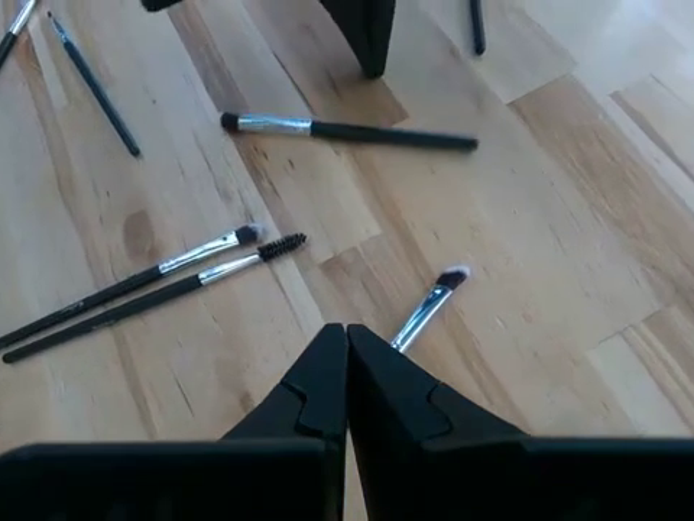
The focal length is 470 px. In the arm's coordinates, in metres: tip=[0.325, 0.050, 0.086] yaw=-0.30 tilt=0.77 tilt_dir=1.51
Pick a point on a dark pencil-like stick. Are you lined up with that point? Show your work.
Dark pencil-like stick: at (286, 245)
Spot straight below the gripper: (382, 392)
Gap right in the image: about -0.041 m
Gap up in the image: about 0.068 m
Image right, in the arm's axes = (cos(yaw), sin(yaw)) = (cos(-0.30), sin(-0.30)) = (0.955, -0.296)
Image up, in the arm's axes = (-sin(yaw), cos(yaw)) = (0.296, 0.955)
Move = gap right * image right + gap up * image up = -0.041 * (0.955, -0.296) + 0.068 * (0.296, 0.955) = (-0.019, 0.077) m
Goal = tip + move = (0.325, 0.050) + (-0.019, 0.077) = (0.306, 0.127) m
Distance to move = sqrt((-0.019)^2 + 0.077^2) = 0.079 m
Lined up (within 0.02 m)? 0.079 >= 0.02, so no
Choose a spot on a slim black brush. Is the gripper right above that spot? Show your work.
Slim black brush: at (234, 122)
Spot straight below the gripper: (382, 392)
Gap right in the image: about -0.071 m
Gap up in the image: about 0.142 m
Image right, in the arm's axes = (cos(yaw), sin(yaw)) = (cos(-0.30), sin(-0.30)) = (0.955, -0.296)
Image up, in the arm's axes = (-sin(yaw), cos(yaw)) = (0.296, 0.955)
Move = gap right * image right + gap up * image up = -0.071 * (0.955, -0.296) + 0.142 * (0.296, 0.955) = (-0.026, 0.157) m
Goal = tip + move = (0.325, 0.050) + (-0.026, 0.157) = (0.299, 0.207) m
Distance to move = sqrt((-0.026)^2 + 0.157^2) = 0.159 m
Lined up (within 0.02 m)? 0.159 >= 0.02, so no
